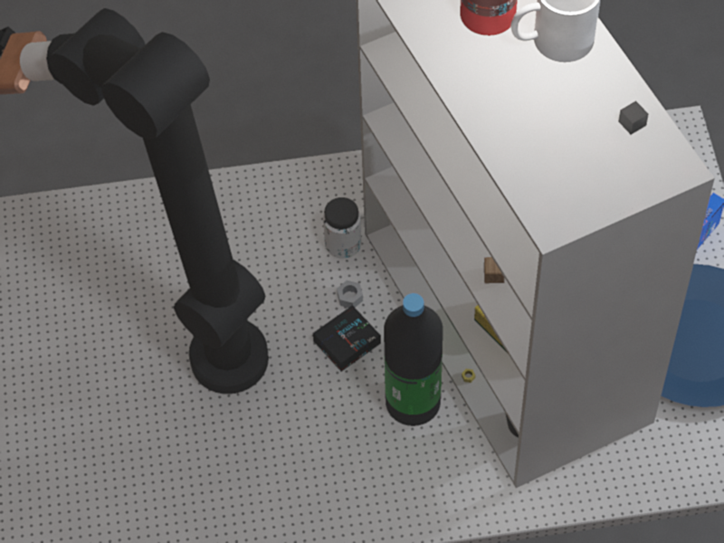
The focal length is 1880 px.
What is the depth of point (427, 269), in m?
2.896
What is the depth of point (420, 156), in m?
2.801
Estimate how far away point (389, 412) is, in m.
2.959
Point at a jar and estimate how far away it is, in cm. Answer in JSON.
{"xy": [342, 227], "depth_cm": 303.5}
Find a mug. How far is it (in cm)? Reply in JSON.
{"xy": [560, 28], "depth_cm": 240.4}
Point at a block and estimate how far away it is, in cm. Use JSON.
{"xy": [492, 271], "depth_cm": 266.1}
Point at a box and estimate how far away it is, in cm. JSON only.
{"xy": [347, 338], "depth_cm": 300.5}
